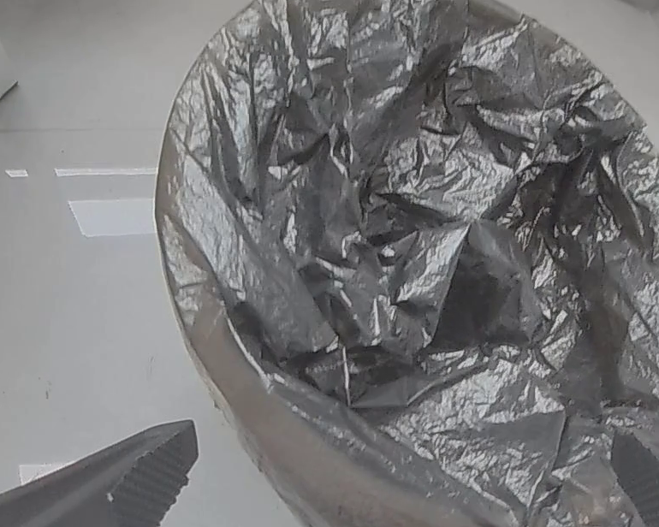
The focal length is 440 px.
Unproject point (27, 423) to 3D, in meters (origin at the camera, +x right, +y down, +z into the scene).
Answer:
(-0.220, 0.119, 0.287)

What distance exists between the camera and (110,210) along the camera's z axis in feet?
1.145

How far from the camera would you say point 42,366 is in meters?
0.302

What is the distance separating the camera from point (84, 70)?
1.228 ft

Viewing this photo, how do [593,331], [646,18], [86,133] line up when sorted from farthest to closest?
[646,18] → [86,133] → [593,331]

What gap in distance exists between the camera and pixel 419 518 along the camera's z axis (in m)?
0.098

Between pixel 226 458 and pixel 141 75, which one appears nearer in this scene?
pixel 226 458

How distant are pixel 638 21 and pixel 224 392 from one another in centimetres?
117.5

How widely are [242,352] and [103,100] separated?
369 millimetres

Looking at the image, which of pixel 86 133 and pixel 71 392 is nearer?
pixel 71 392

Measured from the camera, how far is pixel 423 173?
0.202 metres

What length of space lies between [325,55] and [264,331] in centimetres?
9.9

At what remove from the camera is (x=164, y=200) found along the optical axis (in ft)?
0.381

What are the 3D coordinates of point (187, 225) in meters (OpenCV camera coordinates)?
(-0.037, -0.009, 0.113)

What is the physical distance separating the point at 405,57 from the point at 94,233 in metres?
0.287

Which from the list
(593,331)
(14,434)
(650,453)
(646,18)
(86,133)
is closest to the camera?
(650,453)

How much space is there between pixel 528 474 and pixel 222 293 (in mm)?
96

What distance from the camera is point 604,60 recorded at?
26.14 inches

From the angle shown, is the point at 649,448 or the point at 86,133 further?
the point at 86,133

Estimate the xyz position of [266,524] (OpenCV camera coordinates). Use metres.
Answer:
(-0.051, 0.197, 0.313)

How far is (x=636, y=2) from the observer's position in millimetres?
805

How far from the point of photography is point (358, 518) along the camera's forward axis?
10.0cm

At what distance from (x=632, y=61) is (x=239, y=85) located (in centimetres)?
92.5
